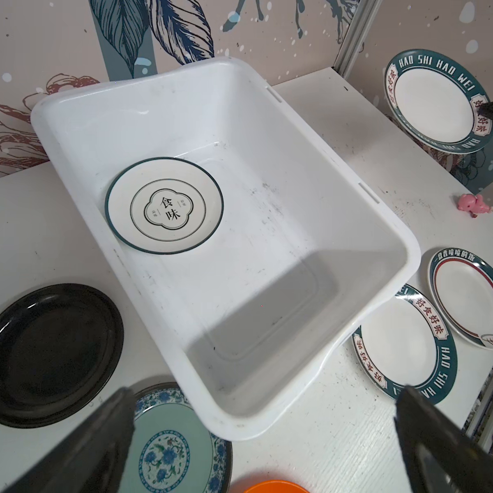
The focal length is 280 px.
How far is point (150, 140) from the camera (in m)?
0.459
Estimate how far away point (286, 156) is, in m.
0.453
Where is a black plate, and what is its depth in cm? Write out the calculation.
Location: (47, 354)
Opposite edges: (6, 308), (87, 402)
Size in the image = √((87 - 6)² + (402 - 308)²) = 124 px
Real size ≈ 14.6 cm
Depth = focal length · real size / size in the image = 280 · 14.6 / 124 = 33.0 cm
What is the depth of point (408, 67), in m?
0.410
